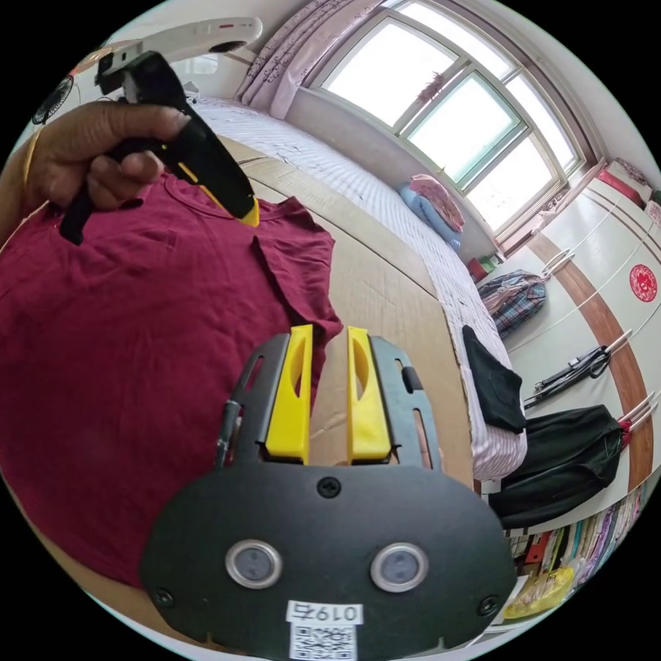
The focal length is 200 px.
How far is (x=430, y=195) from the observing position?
7.966ft

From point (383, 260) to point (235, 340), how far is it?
703 mm

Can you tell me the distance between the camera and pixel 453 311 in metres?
1.15

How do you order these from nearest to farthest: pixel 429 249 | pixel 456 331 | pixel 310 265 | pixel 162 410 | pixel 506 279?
pixel 162 410
pixel 310 265
pixel 456 331
pixel 429 249
pixel 506 279

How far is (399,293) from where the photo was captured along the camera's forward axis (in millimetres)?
726

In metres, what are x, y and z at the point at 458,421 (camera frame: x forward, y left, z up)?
(0.543, -0.419, -0.294)

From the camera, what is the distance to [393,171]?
2.79 m

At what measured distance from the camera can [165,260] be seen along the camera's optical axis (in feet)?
0.98

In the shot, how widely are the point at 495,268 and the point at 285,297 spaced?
4.63m

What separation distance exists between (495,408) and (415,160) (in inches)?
153.04

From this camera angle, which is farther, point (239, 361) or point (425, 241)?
point (425, 241)

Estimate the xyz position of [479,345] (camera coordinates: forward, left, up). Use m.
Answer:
(0.995, -0.873, -0.082)

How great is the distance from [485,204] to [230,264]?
5088mm

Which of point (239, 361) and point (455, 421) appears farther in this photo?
point (455, 421)

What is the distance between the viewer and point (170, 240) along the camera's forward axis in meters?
0.32

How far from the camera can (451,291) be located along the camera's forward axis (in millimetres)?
1377

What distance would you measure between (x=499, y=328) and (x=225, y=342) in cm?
363.1

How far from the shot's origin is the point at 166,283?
0.939 feet

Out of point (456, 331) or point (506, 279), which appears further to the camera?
point (506, 279)

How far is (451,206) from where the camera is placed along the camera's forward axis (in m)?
2.50

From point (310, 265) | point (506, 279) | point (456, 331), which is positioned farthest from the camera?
point (506, 279)

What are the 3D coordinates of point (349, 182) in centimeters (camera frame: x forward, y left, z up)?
(152.1, -17.1, 131.2)

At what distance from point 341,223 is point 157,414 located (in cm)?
87.3
